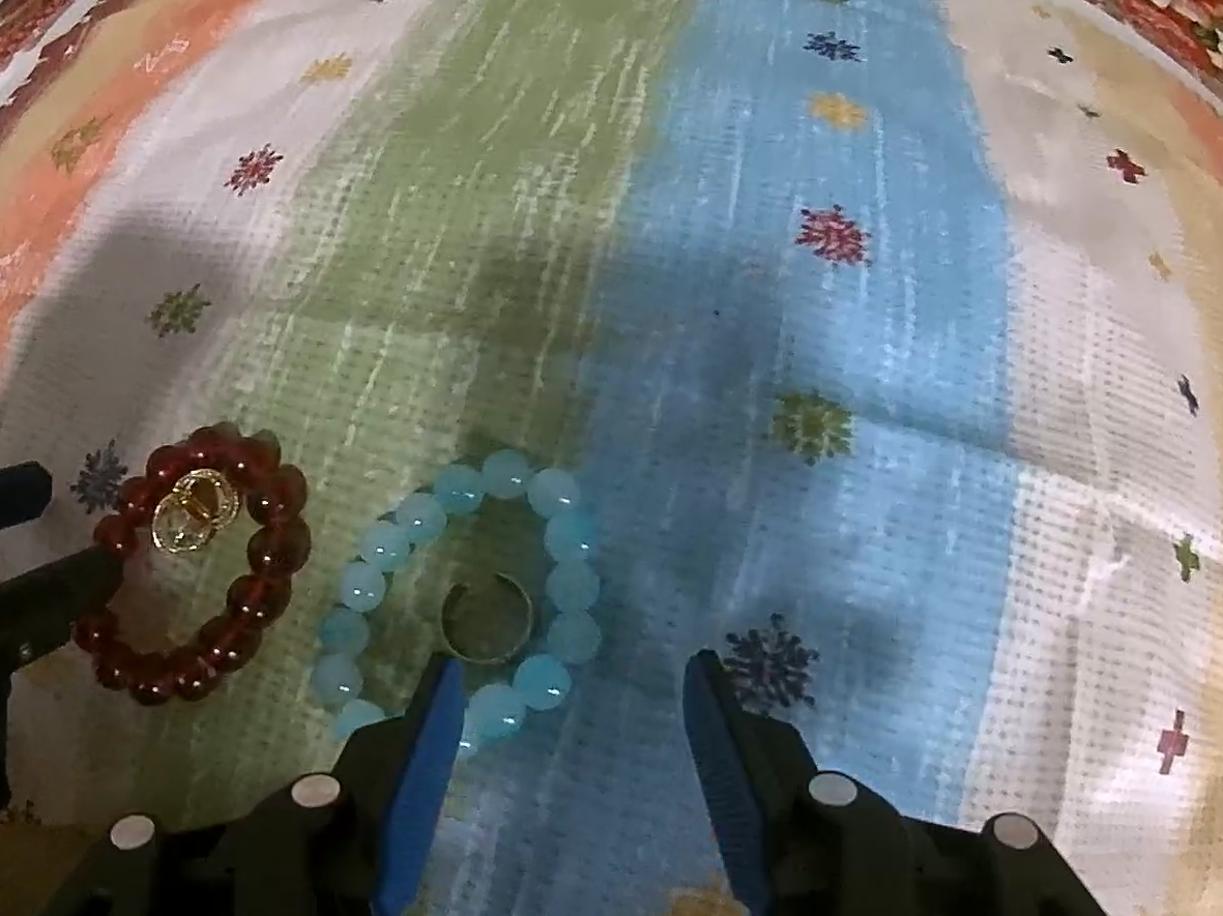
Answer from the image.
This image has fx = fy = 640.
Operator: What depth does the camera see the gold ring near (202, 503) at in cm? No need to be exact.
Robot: That's 15cm.
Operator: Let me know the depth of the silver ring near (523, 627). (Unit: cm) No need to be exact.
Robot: That's 14cm.
